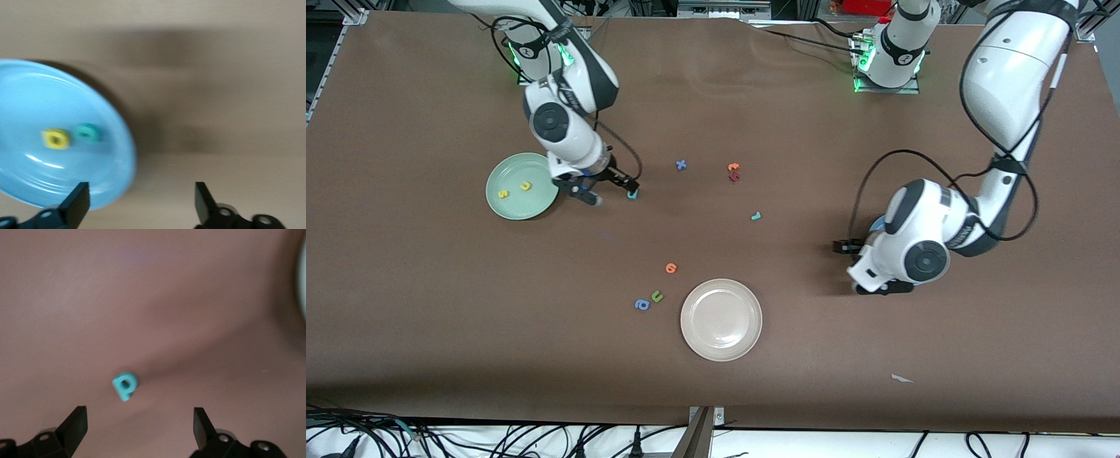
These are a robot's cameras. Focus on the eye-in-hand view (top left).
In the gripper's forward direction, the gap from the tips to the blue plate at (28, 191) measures 75mm.
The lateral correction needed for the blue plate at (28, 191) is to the left.
